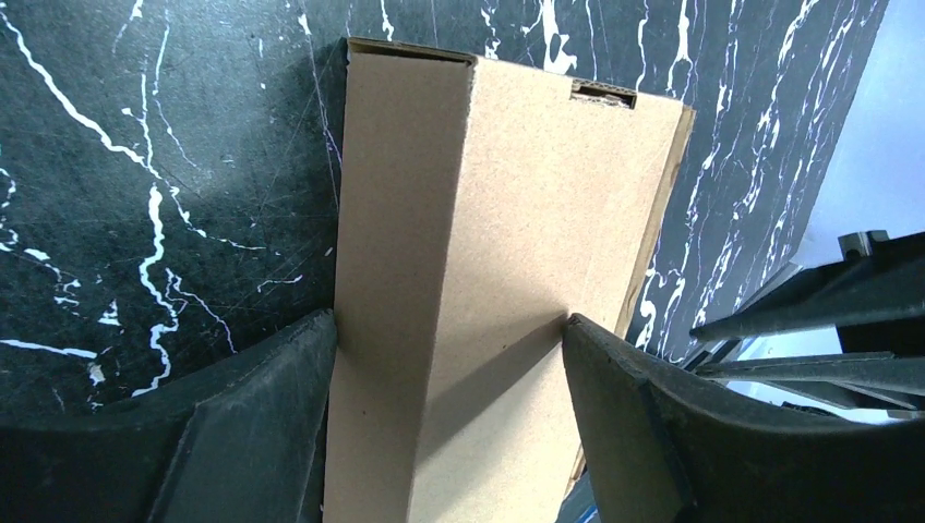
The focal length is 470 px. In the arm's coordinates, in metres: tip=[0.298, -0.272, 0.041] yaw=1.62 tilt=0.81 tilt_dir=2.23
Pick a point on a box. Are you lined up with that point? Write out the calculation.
Box: pixel (512, 160)
Going straight down, the gripper lands at: (446, 321)
Offset right in the picture ~ -0.003 m
Offset up in the picture ~ 0.057 m
Picture right, in the arm's axes = (cos(yaw), sin(yaw)) = (cos(1.62), sin(1.62)) = (-0.049, 0.999)
Picture up, in the arm's axes = (-sin(yaw), cos(yaw)) = (-0.999, -0.049)
Move = offset right * picture right + offset up * picture up = -0.003 * (-0.049, 0.999) + 0.057 * (-0.999, -0.049) = (-0.057, -0.006) m
Target = tip + move = (0.298, -0.272) + (-0.057, -0.006) = (0.241, -0.278) m
Length of the move = sqrt((-0.057)**2 + (-0.006)**2) = 0.057 m
Lined up (within 0.02 m)? 0.057 >= 0.02, so no
